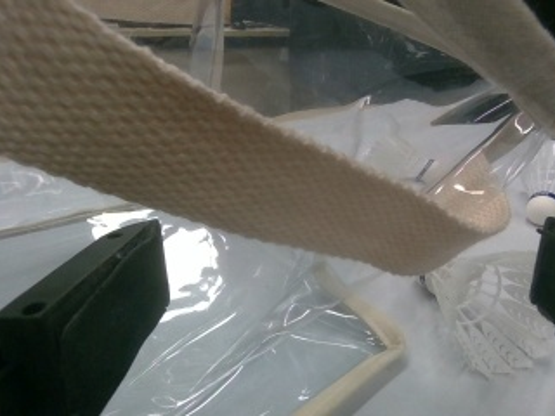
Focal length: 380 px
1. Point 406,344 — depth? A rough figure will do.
Approx. 8 in.
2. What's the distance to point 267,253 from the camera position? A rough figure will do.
Approx. 11 in.
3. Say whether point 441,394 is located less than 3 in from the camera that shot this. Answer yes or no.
No.
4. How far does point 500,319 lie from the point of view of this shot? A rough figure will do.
Approx. 8 in.
